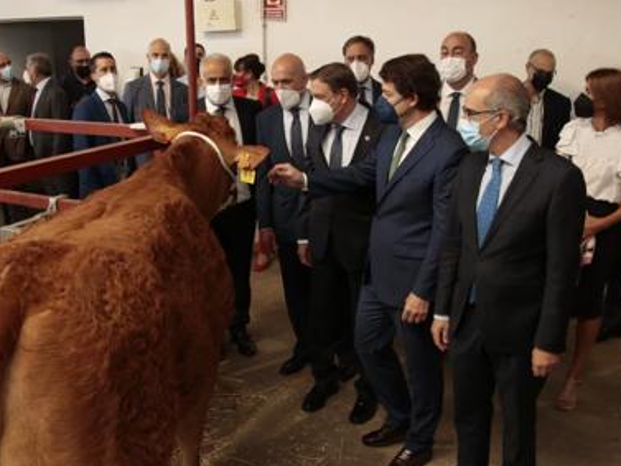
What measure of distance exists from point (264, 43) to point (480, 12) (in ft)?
7.16

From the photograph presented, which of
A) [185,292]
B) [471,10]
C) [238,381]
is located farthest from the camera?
[471,10]

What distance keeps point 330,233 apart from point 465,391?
1138mm

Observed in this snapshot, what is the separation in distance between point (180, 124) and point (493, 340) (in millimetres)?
1659

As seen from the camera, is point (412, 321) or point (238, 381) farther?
point (238, 381)

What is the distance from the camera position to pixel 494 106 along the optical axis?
2501mm

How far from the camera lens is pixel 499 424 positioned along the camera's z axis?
3660mm

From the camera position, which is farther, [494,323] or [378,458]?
[378,458]

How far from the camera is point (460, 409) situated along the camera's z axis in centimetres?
283

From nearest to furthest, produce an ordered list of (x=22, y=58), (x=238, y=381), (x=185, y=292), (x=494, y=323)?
(x=185, y=292) → (x=494, y=323) → (x=238, y=381) → (x=22, y=58)

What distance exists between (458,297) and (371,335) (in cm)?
65

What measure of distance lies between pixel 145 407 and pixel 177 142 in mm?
1418

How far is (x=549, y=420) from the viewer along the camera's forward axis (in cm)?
371

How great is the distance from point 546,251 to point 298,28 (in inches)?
189

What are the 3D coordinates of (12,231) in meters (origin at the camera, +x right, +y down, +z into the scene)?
(-1.33, -0.01, 3.06)

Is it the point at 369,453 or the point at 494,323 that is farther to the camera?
the point at 369,453

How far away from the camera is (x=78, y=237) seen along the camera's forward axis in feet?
6.03

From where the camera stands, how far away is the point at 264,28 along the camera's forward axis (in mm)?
6916

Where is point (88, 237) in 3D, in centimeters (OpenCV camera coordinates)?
(-59, 1, 184)

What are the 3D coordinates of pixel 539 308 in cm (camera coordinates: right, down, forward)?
(83, 28, 256)

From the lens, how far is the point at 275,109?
13.0 ft

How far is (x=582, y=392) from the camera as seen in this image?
403 cm

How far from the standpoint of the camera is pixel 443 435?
3.54 metres
